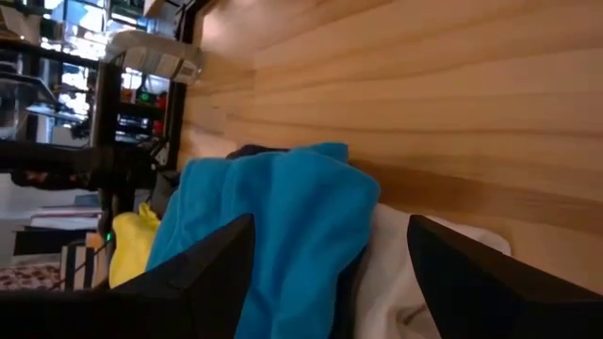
(1) Relative to the gripper's current aim, how far over and up or down is the white garment near 390,301?
Solution: right: 3.0 cm, then down: 5.3 cm
(2) Please say distance from gripper finger tip until the blue garment near 308,197.
Solution: approx. 4.6 cm
(3) How deep is the white garment near 390,301 relative to the fingertips, in the gripper's pointing direction?
Solution: approx. 1.8 cm
